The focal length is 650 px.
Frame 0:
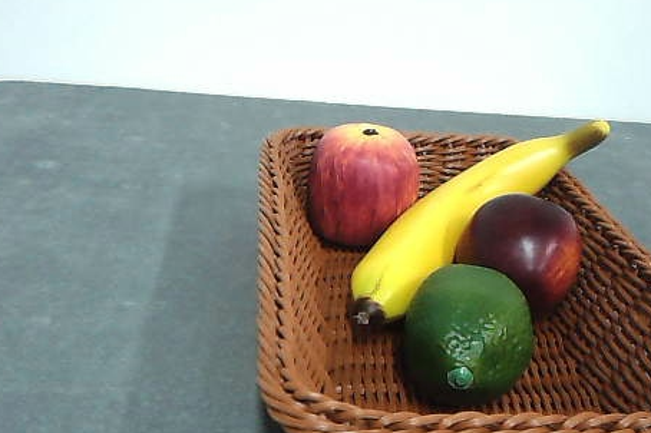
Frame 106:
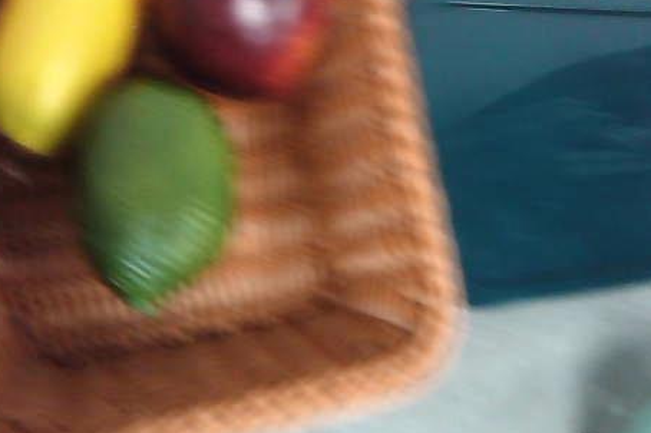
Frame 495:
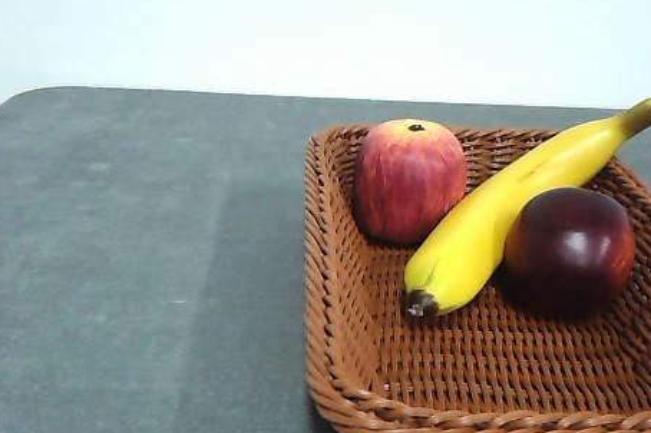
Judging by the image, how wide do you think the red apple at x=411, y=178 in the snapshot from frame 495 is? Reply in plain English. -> That'd be about 6.7 centimetres.
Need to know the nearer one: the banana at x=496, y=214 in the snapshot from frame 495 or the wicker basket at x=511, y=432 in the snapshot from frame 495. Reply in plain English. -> The wicker basket, I think.
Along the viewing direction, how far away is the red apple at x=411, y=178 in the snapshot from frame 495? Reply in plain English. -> I'd estimate 37.0 centimetres.
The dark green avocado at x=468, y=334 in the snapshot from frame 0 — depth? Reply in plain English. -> Depth: 26.8 centimetres.
